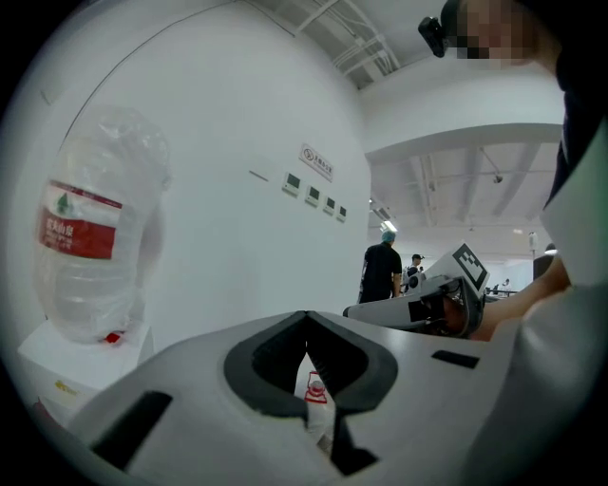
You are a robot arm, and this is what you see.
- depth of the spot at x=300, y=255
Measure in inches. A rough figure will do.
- around 26in
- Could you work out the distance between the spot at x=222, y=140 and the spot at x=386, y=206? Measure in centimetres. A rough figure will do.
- around 495cm
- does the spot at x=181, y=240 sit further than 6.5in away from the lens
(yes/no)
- yes
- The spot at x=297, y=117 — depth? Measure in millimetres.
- around 620mm
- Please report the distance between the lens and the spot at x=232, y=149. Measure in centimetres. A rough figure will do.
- around 44cm
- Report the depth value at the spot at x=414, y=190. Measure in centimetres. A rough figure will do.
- around 314cm
